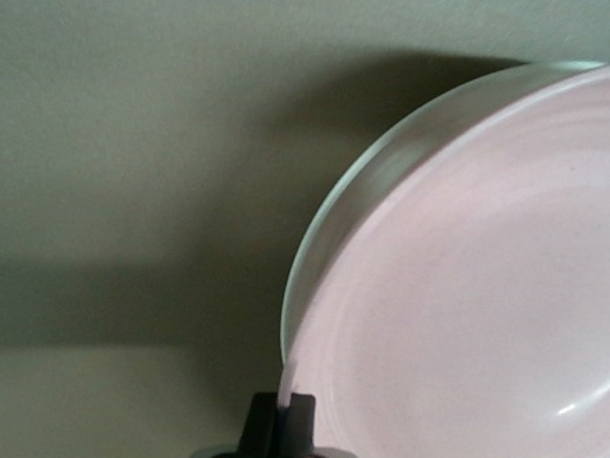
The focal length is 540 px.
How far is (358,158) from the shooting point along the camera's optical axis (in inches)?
7.74

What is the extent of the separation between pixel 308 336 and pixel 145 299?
77 mm

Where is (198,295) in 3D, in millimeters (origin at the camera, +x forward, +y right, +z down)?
(209, -41, 26)

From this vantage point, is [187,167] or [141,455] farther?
[141,455]

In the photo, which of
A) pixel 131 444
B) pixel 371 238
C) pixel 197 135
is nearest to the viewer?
pixel 371 238

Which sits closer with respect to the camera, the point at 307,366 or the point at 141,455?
the point at 307,366

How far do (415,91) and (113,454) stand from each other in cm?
19.5

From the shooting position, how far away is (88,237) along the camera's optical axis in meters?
0.193

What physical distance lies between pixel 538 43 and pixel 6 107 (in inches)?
7.22

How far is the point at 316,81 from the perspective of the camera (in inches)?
7.34

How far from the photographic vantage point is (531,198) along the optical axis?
6.58 inches

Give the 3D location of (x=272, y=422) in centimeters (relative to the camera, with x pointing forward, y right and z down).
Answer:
(14.2, -0.9, 5.1)

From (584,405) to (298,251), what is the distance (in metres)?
0.127

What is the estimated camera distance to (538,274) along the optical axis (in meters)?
0.181

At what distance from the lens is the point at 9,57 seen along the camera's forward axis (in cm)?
16.7

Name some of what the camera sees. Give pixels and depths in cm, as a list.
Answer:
- pink plate (535,319): 18.9 cm

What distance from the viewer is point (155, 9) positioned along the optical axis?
169mm

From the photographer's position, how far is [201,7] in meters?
0.171
